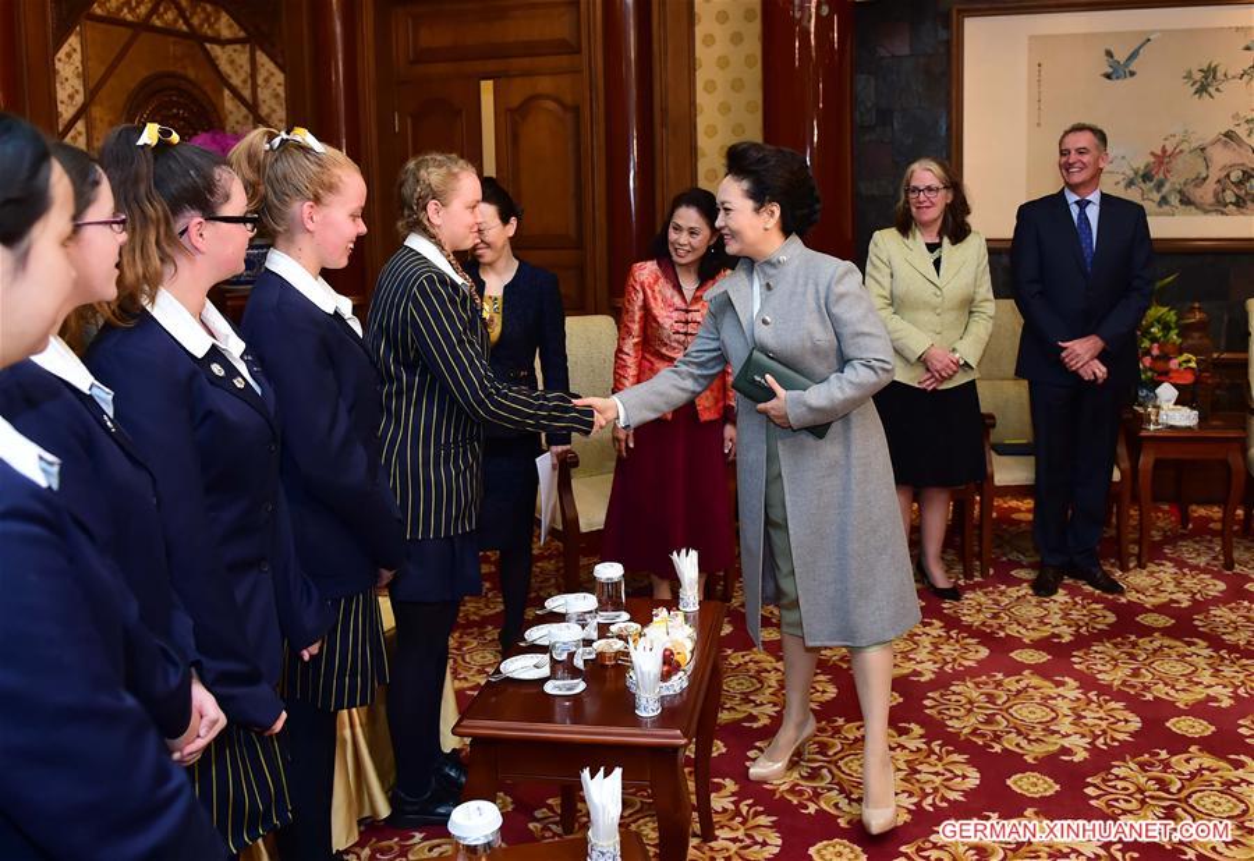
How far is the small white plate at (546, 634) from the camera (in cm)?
283.6
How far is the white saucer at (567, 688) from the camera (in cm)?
257.7
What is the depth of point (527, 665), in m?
2.69
